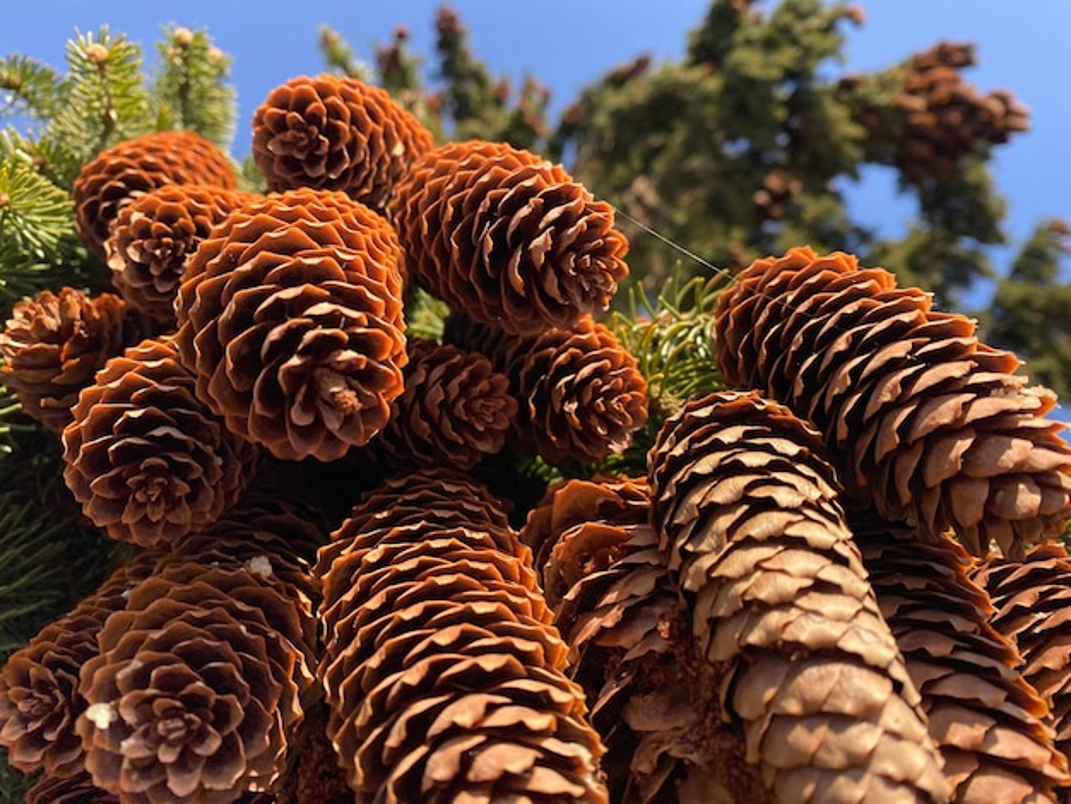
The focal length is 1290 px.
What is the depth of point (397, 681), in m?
0.24
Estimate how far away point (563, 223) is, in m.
0.29
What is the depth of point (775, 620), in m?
0.23
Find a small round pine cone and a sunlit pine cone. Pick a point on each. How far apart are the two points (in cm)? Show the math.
Small round pine cone: pixel (298, 322), depth ≈ 25.6 cm
Sunlit pine cone: pixel (786, 604), depth ≈ 23.6 cm
Gap in the image plane ≈ 10.7 cm
Depth gap = 25.6 - 23.6 = 2.0 cm
Straight-line distance = √(gap in the image plane² + depth gap²) = √(10.7² + 2.0²) = 10.9 cm
